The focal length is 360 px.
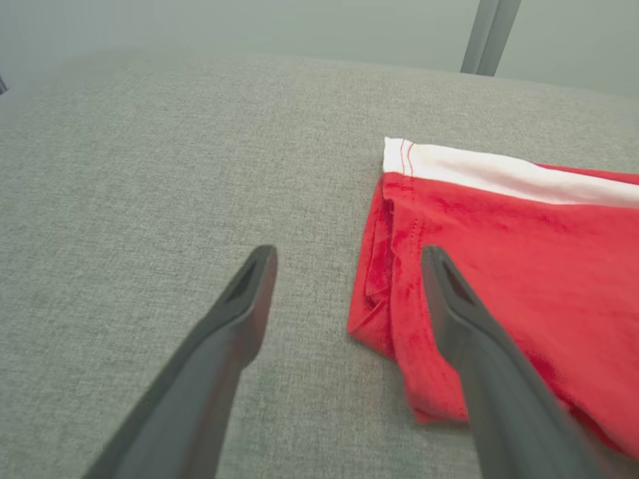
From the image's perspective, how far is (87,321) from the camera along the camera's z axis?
0.16 metres

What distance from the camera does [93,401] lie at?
0.448 ft

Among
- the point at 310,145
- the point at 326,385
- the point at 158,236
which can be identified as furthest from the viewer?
the point at 310,145

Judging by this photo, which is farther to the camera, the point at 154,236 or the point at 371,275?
the point at 154,236

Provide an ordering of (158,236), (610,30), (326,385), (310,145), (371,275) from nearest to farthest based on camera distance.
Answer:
(326,385)
(371,275)
(158,236)
(310,145)
(610,30)

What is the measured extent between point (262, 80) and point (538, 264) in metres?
0.26

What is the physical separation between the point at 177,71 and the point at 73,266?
225 millimetres

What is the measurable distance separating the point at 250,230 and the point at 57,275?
9.1cm

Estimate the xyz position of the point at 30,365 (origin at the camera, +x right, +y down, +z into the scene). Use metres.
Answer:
(-0.114, 0.050, 0.144)

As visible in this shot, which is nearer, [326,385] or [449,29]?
[326,385]

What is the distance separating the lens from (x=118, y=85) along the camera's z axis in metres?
0.31

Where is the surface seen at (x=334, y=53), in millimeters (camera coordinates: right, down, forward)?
(29, -347, 658)

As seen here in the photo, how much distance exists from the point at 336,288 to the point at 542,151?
18.9 cm

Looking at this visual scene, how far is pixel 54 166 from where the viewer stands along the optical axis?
0.741ft

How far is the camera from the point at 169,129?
0.832ft

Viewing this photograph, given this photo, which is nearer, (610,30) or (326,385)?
(326,385)

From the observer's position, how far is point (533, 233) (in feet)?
0.60

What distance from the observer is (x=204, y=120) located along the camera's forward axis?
0.26 metres

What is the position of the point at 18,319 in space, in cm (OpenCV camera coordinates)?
(-12.9, 3.4, 15.6)

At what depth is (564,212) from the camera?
185 mm

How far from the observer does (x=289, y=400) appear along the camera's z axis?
137mm

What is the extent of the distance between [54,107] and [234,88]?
5.47 inches

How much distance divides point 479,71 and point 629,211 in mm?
586
